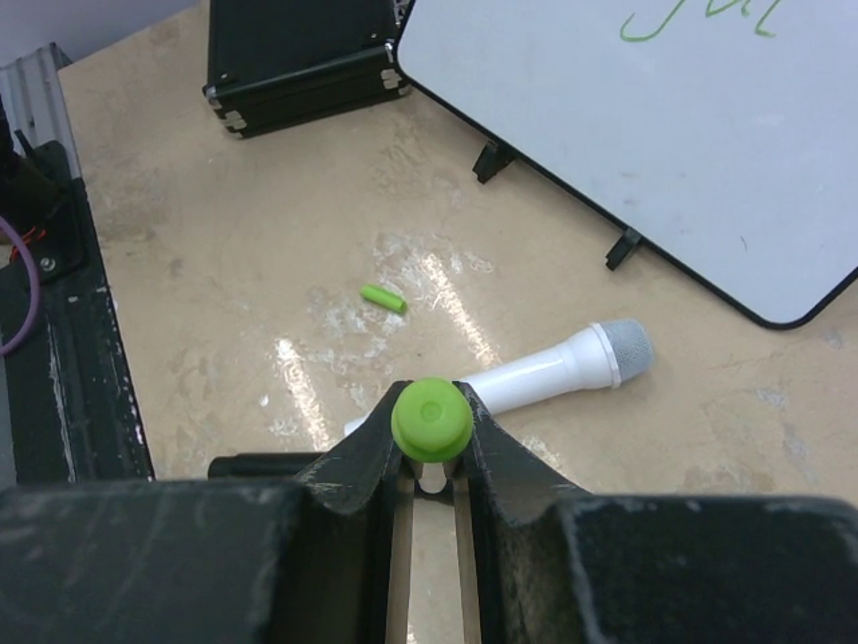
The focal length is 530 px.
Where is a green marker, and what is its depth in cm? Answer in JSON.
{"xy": [380, 295], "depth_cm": 45.8}
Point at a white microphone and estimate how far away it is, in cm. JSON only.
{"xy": [606, 354], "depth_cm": 36.6}
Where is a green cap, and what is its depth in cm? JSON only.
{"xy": [431, 421], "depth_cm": 9.0}
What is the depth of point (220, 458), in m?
0.407
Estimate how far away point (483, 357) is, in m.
0.430
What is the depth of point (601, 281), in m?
0.440
